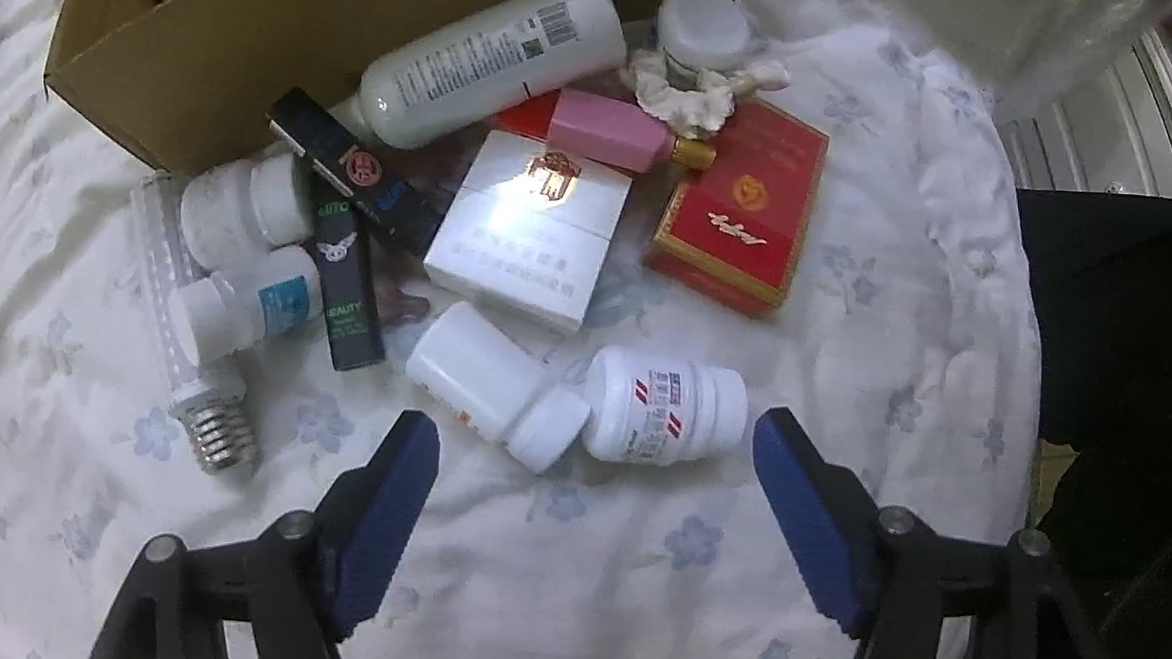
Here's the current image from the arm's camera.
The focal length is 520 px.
Question: What is the length of the pink bottle at its widest or tallest, whichever is longer? Tell me briefly.
Answer: Estimated 6.0 cm.

Question: Report the depth value at the pink bottle. Answer in a sentence.
Answer: The camera is 17.7 cm from the pink bottle.

Question: Estimate the real-world distance between the pink bottle near (609, 131) and the cardboard box near (731, 229). Tell me briefly.
Answer: About 5.7 cm.

